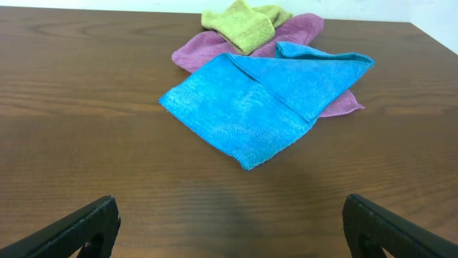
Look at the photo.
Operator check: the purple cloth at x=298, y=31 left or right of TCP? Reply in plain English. The side of the gripper that the purple cloth at x=298, y=31 is on is the right.
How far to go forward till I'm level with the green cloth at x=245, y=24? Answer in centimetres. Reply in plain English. The along-axis distance from the fingertips to the green cloth at x=245, y=24 works out to 37.5 centimetres.
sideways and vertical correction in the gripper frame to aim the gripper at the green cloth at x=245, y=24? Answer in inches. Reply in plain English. The alignment correction needed for the green cloth at x=245, y=24 in the tool frame is 1.2 inches to the right and 2.6 inches up.
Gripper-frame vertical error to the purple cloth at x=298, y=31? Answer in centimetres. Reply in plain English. For the arm to point straight at the purple cloth at x=298, y=31, its up/down shift in gripper coordinates is 5.5 centimetres up.
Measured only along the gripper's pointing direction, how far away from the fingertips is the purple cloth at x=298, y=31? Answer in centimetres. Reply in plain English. Projected onto the approach axis, the distance from the fingertips to the purple cloth at x=298, y=31 comes to 40.2 centimetres.
